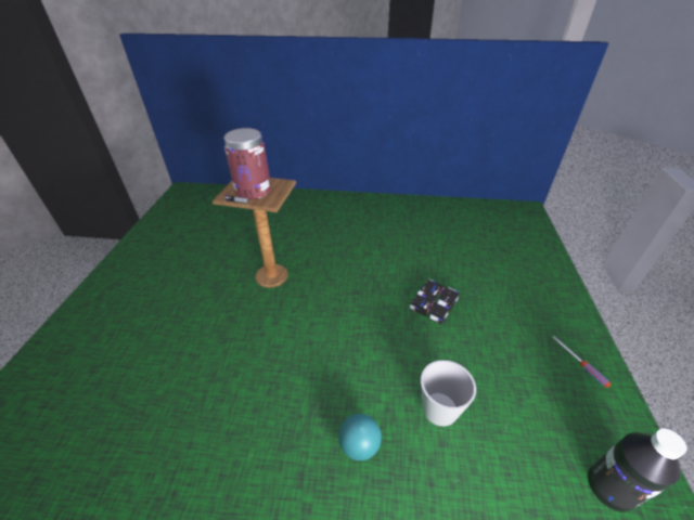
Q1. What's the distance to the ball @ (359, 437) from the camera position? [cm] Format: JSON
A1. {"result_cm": 55.2}

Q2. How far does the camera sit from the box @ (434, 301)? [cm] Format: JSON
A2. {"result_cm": 80.4}

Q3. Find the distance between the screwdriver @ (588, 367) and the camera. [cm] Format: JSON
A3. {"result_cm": 69.8}

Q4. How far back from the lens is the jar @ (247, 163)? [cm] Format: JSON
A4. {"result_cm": 66.5}

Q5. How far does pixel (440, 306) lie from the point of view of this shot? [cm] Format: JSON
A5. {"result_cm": 79.5}

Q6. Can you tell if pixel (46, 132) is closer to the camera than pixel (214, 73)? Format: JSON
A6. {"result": false}

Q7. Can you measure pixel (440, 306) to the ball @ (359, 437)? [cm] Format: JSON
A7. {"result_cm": 34.5}

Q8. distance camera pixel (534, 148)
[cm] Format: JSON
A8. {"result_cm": 105.0}

